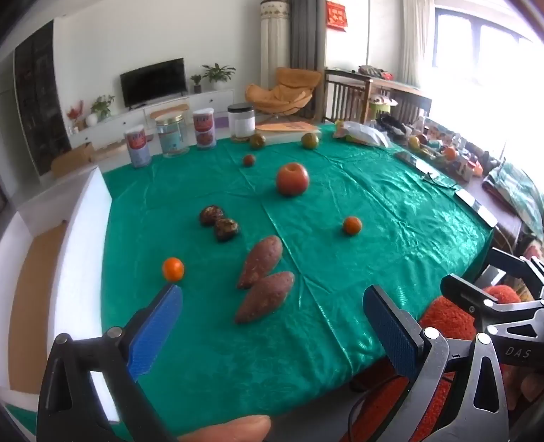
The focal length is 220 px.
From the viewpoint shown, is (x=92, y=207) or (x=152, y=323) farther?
(x=92, y=207)

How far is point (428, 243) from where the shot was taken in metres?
0.334

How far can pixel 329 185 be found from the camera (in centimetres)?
47.0

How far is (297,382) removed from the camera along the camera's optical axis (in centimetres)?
18.7

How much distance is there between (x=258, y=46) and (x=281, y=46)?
38.6cm

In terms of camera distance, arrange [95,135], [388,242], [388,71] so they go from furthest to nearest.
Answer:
[388,71] → [95,135] → [388,242]

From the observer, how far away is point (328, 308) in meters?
0.256

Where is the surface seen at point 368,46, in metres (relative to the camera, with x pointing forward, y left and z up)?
(2.066, -1.332, 2.396)

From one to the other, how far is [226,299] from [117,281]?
7.34 inches

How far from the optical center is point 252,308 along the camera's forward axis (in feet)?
0.759

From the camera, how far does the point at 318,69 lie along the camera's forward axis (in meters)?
2.142

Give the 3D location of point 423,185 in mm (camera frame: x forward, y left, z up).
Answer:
(487, -414, 97)

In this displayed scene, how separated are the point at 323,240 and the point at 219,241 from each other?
168 mm

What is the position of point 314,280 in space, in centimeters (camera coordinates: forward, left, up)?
(28.9, -5.9, -8.1)

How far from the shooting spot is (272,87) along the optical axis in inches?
99.45

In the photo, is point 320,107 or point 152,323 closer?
point 152,323

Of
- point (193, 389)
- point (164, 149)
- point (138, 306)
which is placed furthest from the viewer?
point (164, 149)

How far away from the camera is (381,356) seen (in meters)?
0.207

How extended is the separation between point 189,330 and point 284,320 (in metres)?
0.118

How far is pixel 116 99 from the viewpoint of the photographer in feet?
6.460

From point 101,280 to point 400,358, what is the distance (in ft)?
1.296

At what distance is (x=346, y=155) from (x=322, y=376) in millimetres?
566

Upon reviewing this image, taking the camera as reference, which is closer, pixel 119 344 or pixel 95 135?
pixel 119 344
